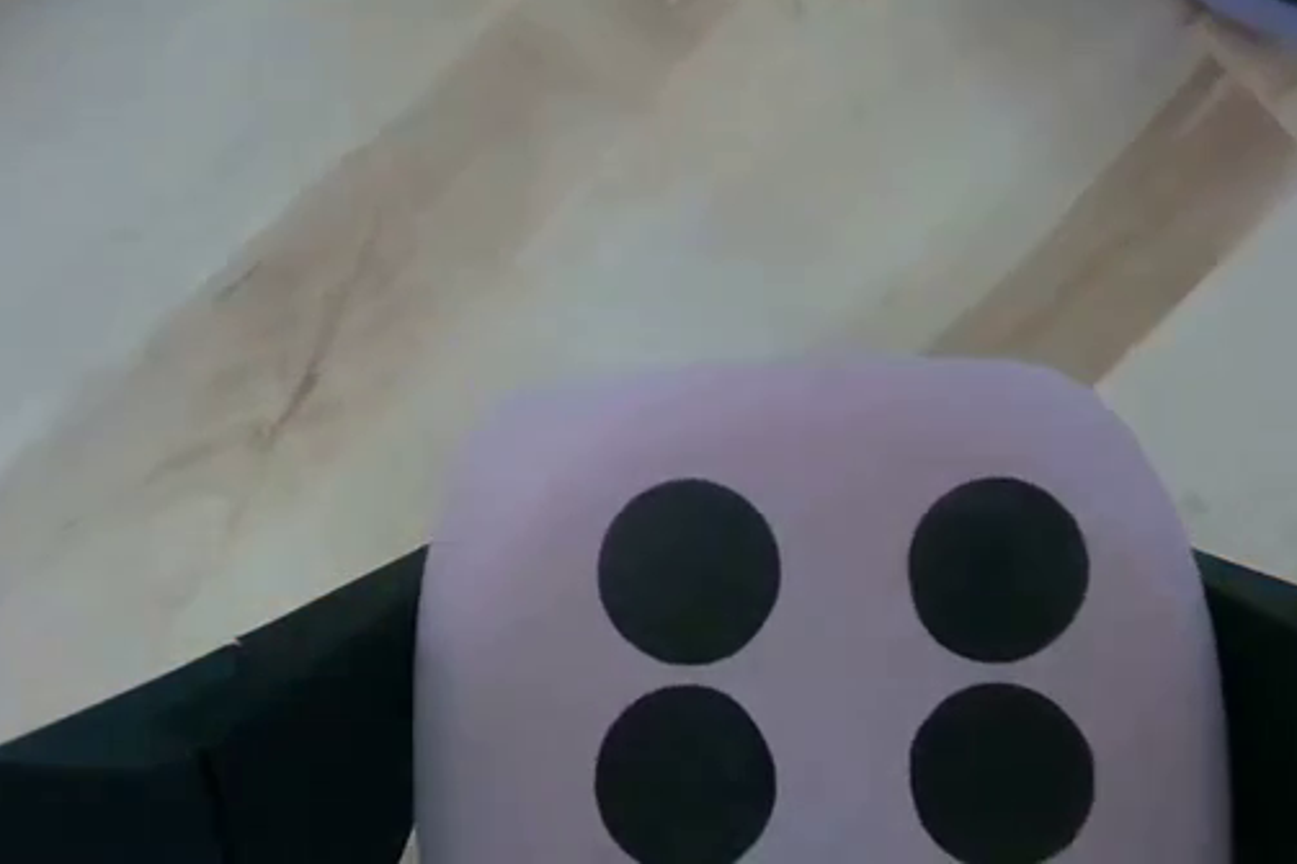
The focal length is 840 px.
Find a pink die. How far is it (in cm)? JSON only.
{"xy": [816, 635], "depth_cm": 7.0}
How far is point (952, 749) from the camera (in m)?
0.07
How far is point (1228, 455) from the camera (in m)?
0.16
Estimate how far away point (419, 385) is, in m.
0.16
